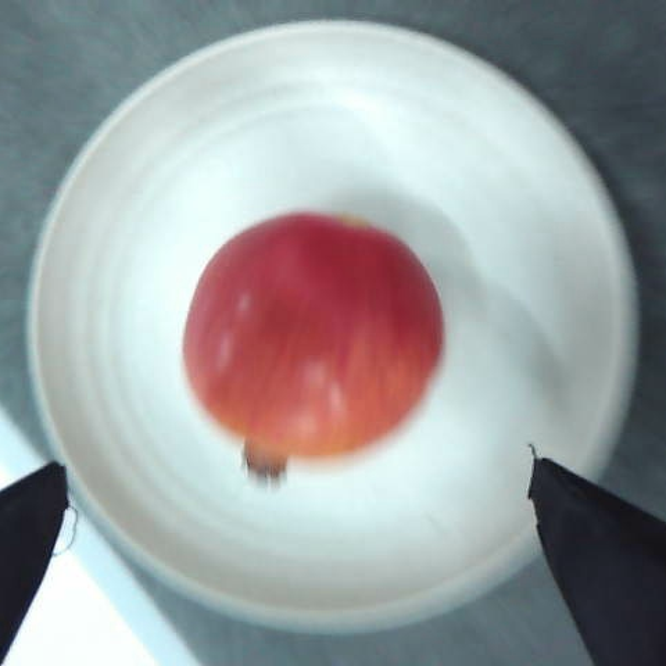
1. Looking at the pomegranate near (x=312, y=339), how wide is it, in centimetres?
7.8
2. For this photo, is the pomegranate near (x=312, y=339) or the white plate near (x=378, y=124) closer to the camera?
pomegranate
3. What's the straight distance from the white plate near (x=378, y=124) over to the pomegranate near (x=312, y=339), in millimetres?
95
